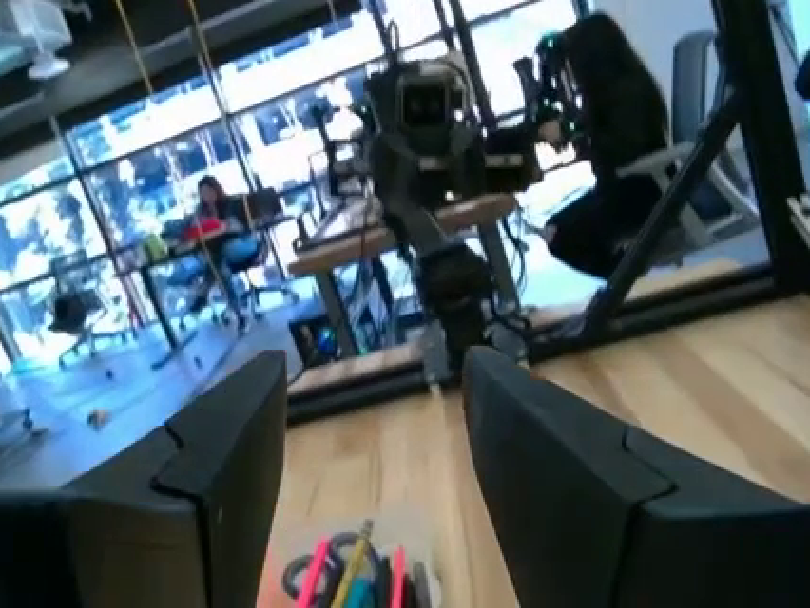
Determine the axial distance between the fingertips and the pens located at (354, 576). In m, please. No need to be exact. 0.24m along the approach axis.
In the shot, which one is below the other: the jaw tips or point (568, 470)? Point (568, 470) appears below the jaw tips in the shot.
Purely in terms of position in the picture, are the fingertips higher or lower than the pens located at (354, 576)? The fingertips are higher in the picture.
